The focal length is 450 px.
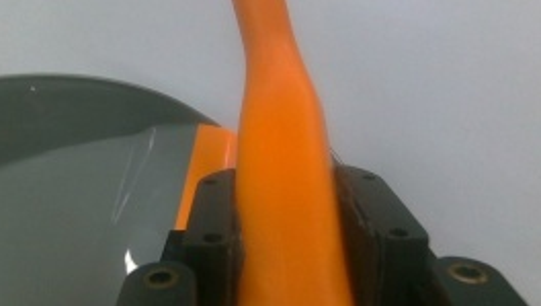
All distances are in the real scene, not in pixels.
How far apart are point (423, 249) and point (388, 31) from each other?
0.622ft

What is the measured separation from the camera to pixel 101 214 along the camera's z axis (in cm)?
16.4

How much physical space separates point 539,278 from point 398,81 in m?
0.104

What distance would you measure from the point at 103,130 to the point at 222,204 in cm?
11.2

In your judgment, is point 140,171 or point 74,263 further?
point 140,171

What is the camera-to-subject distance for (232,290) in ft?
0.250

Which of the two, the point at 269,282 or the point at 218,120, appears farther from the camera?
the point at 218,120

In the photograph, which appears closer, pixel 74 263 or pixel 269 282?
pixel 269 282

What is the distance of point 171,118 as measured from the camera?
0.630ft

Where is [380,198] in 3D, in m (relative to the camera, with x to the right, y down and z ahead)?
(0.022, 0.009, 0.090)

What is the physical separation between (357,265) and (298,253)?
0.037 feet

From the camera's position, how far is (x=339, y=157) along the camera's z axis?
185mm

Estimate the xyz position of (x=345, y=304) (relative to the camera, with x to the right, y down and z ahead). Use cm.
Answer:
(1.3, 2.7, 7.8)

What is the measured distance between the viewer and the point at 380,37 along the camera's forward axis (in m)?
0.239

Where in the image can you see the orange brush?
(277, 138)

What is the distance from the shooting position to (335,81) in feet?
0.709

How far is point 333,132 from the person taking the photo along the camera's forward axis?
194mm

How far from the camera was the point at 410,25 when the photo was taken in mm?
246
